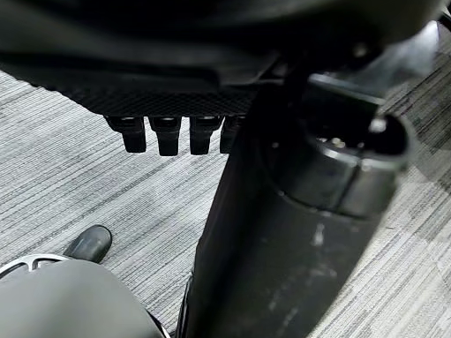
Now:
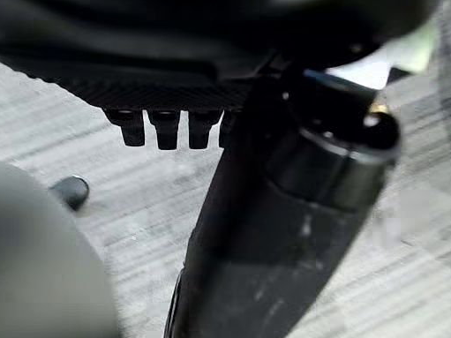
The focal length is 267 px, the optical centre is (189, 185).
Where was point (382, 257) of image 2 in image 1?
[377, 243]
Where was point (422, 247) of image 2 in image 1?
[401, 228]
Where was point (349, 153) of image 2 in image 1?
on the gripper
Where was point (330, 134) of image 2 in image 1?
on the gripper
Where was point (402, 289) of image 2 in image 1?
[397, 266]
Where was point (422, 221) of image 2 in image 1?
[395, 207]
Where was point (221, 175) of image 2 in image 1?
on the gripper
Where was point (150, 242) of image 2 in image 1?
hidden
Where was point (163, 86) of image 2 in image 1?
on the gripper
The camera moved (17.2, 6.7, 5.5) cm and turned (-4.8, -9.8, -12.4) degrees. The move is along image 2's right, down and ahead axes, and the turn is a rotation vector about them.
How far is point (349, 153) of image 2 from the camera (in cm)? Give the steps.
In image 1: it moves with the camera, so can't triangulate
Depth by eye ≈ 4.2 cm
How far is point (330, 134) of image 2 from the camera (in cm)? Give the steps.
In image 1: it moves with the camera, so can't triangulate
Depth by eye ≈ 4.3 cm
